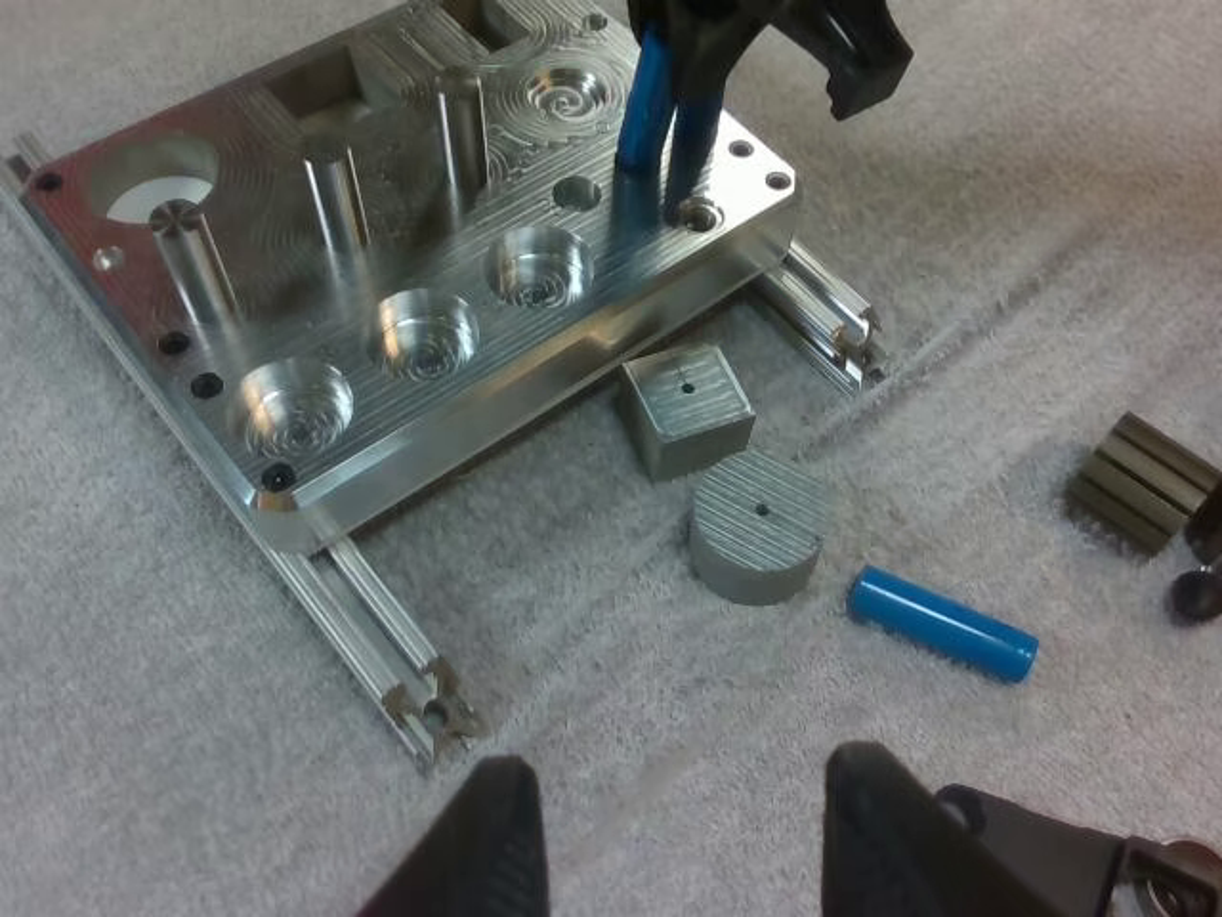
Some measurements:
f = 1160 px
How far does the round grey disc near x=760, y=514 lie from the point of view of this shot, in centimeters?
39.8cm
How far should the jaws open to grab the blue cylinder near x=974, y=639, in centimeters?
1.7cm
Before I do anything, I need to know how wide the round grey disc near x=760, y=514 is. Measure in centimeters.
4.4cm
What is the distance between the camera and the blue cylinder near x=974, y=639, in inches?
15.2in
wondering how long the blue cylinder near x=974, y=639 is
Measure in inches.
2.4in
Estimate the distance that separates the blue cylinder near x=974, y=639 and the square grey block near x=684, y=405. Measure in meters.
0.128m
